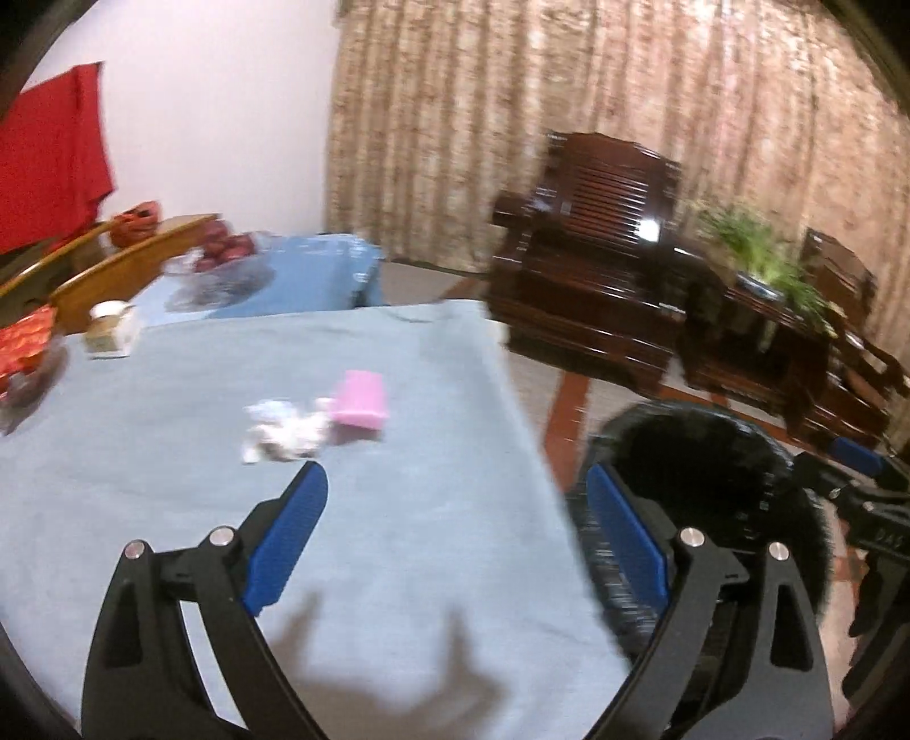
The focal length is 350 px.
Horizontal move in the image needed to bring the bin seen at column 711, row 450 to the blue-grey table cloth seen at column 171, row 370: left.
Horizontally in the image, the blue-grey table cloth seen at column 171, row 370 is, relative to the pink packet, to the left.
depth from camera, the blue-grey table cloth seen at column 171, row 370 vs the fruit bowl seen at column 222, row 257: closer
